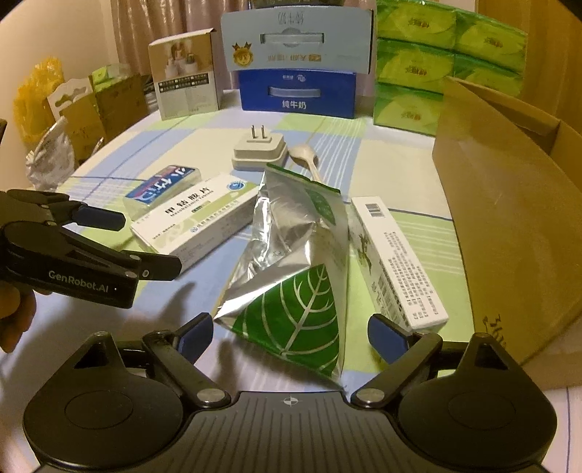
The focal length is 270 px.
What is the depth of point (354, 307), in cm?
18.8
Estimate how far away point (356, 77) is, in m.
0.391
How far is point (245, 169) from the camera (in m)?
0.319
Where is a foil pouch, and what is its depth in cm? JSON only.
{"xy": [283, 298], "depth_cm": 14.7}
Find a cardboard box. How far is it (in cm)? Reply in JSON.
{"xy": [330, 38], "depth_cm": 34.6}
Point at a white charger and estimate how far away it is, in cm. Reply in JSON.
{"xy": [255, 151], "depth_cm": 30.6}
